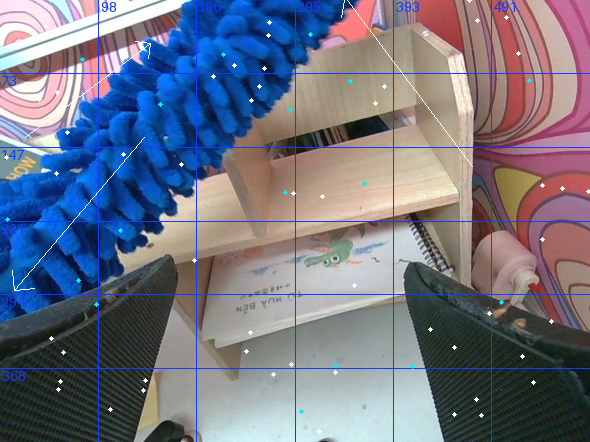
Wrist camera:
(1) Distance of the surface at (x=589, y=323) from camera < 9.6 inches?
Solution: no
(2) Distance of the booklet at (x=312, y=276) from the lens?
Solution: Around 17.6 inches.
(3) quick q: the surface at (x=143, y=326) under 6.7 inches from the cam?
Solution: yes
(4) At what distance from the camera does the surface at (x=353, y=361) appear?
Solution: 19.6 inches.
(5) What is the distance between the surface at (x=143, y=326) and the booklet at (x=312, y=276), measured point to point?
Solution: Around 13.3 inches, point to point.
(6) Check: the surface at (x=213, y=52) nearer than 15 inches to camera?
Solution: yes
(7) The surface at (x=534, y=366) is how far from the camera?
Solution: Roughly 2.8 inches from the viewpoint.
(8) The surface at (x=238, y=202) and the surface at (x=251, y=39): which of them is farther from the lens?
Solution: The surface at (x=238, y=202) is deeper.
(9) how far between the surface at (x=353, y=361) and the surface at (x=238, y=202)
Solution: Around 10.7 inches, point to point.
